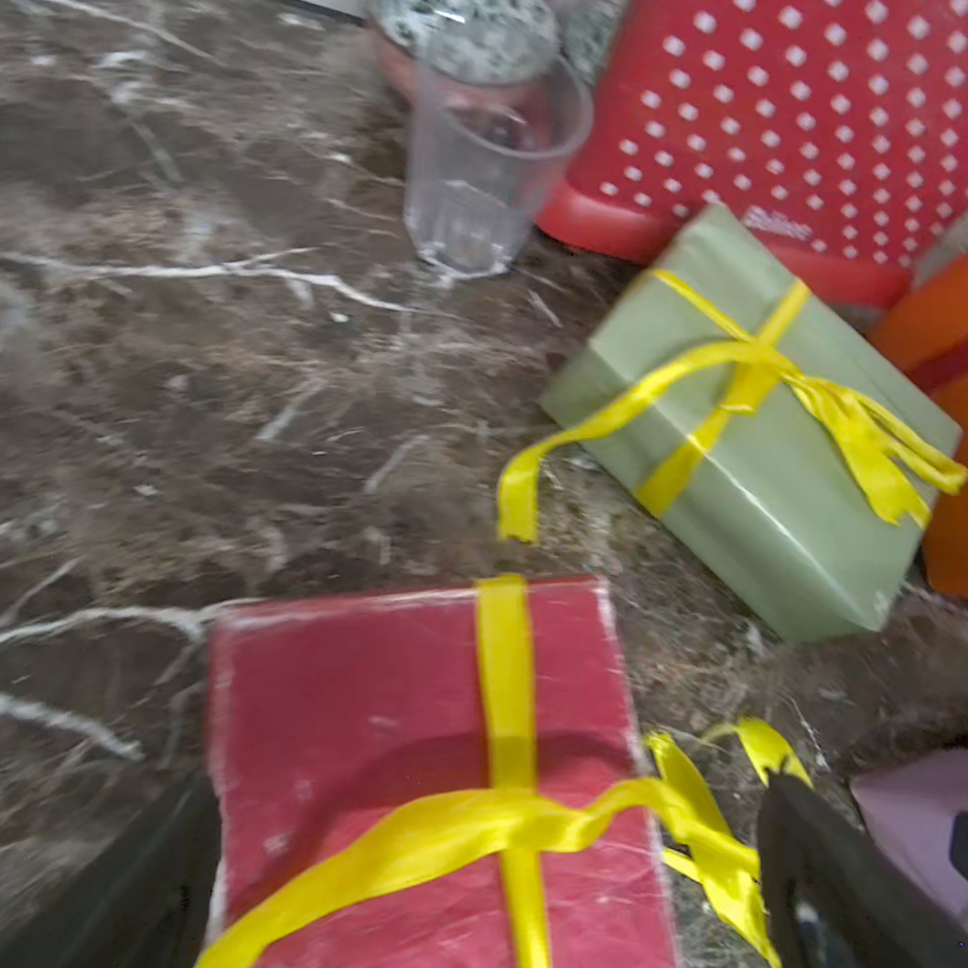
### Which should be considered closer to the gripper's fingertips, the dark red paper-wrapped rectangular box at [349, 729] or the olive green box at [770, 512]?
dark red paper-wrapped rectangular box

### If someone dragged the yellow ribbon at [880, 447] to the dark red paper-wrapped rectangular box at [349, 729], would that drag bring the object closer to the camera or farther from it?
closer

### In the picture, is the dark red paper-wrapped rectangular box at [349, 729] further left or further right than the yellow ribbon at [880, 447]?
left

### With the yellow ribbon at [880, 447] as the fixed target, is the dark red paper-wrapped rectangular box at [349, 729] moved down or up in the image?
up

